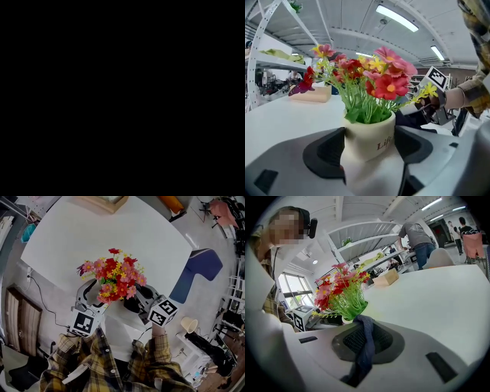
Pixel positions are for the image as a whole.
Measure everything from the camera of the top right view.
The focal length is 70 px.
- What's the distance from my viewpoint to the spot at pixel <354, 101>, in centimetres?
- About 9.2 centimetres from the camera.
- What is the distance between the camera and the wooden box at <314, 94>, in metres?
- It's about 0.311 metres away.
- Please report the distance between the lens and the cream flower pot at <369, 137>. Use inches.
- The cream flower pot at <369, 137> sits about 3.0 inches away.
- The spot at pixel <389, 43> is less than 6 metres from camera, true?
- yes
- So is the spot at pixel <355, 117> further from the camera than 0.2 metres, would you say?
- no
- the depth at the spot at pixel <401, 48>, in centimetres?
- It's roughly 277.8 centimetres from the lens.
